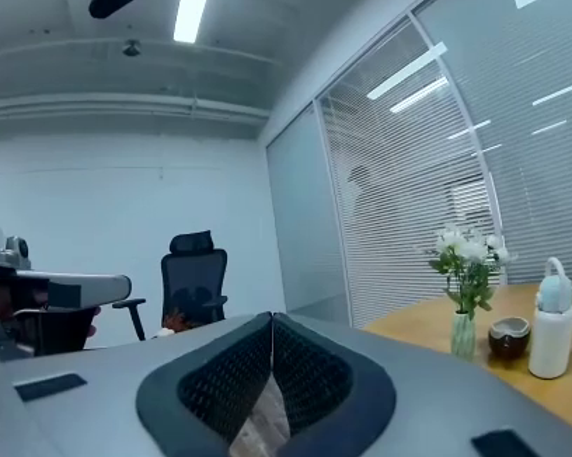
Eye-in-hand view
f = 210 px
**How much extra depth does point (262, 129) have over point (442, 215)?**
about 1.6 metres

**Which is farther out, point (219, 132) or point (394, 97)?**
point (219, 132)

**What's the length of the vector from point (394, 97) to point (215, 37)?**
about 2.2 metres

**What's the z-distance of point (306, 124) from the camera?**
about 1.9 metres

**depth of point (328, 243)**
about 1.8 metres

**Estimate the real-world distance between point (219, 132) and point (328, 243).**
about 2.0 metres

